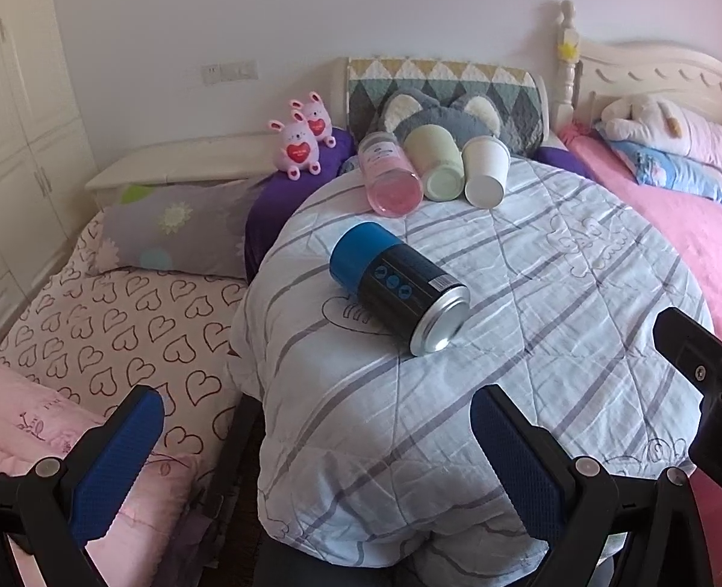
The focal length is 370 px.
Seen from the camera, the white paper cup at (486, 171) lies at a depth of four hundred thirty-seven millimetres.
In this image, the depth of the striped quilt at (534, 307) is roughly three hundred twenty-eight millimetres.
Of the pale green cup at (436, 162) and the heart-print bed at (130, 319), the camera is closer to the pale green cup.
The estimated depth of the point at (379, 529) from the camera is two hundred eighty-four millimetres.
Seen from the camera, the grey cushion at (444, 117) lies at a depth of nine hundred ninety millimetres.
